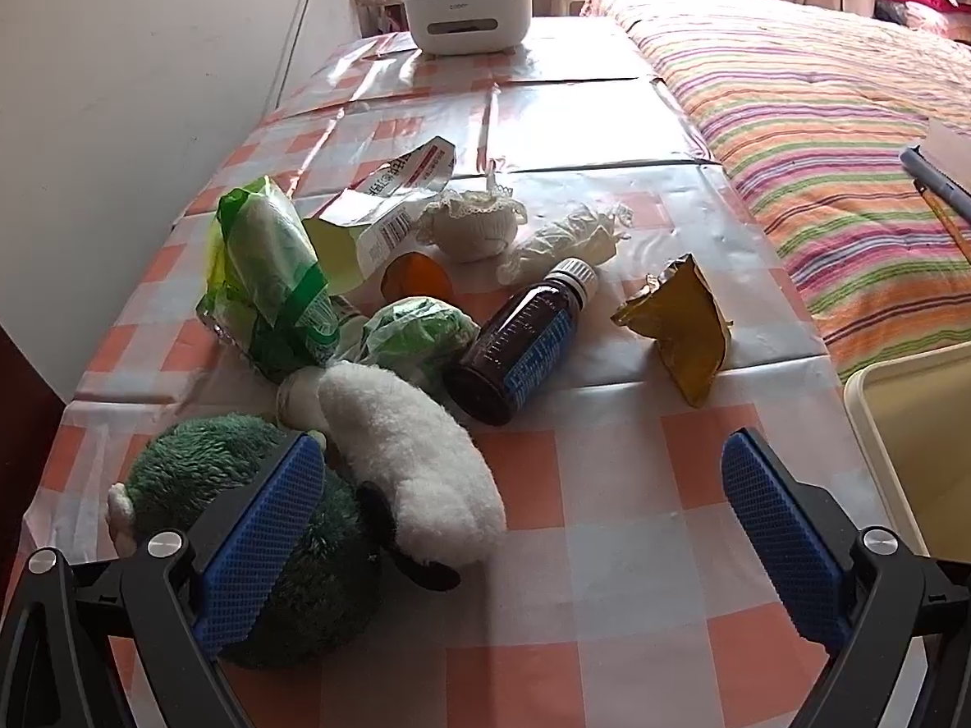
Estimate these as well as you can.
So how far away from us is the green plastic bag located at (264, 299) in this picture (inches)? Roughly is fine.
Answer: 9
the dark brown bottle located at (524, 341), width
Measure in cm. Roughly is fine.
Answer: 4
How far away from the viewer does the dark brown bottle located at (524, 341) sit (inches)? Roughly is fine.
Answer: 10
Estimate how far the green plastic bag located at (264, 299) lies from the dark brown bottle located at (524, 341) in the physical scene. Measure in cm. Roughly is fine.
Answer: 13
